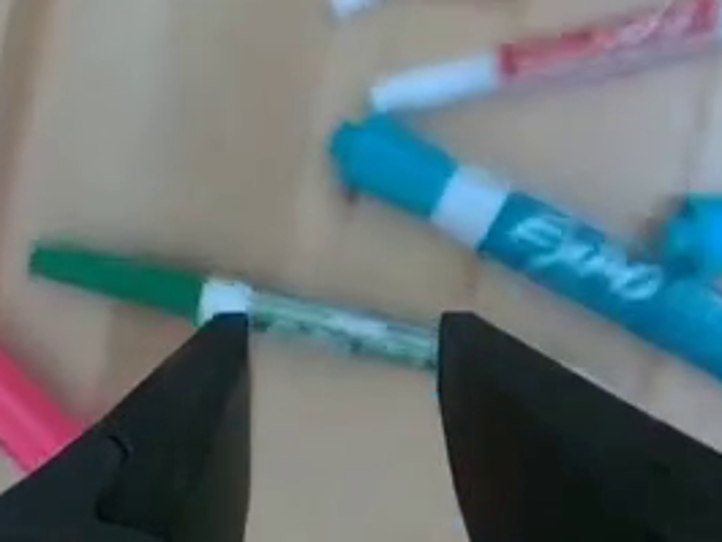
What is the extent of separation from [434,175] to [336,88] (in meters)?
0.036

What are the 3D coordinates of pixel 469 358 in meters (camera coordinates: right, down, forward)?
(0.011, 0.009, 0.094)

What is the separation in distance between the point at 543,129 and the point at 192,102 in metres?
0.087

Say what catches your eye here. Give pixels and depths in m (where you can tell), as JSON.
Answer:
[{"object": "thin green marker", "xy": [257, 306]}, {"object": "blue marker", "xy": [581, 273], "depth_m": 0.199}]

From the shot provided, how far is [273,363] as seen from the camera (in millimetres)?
223

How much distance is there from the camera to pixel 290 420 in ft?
0.732

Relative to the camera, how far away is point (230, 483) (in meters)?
0.085

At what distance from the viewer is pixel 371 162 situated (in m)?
0.204

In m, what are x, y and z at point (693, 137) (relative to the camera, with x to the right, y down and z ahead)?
(0.076, -0.031, 0.211)

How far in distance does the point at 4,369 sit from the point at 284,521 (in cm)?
8.0

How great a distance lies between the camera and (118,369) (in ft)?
0.744

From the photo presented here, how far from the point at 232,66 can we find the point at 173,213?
4.1cm

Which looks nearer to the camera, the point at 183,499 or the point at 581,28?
the point at 183,499

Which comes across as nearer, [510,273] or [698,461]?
[698,461]

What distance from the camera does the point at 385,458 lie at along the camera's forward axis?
222 mm

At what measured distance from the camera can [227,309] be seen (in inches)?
8.46

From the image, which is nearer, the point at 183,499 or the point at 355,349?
the point at 183,499

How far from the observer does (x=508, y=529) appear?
88 mm
